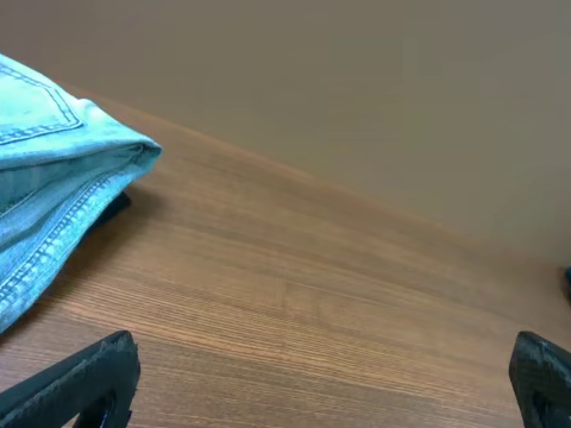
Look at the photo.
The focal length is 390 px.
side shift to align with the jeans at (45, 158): Left by 0.20 metres.
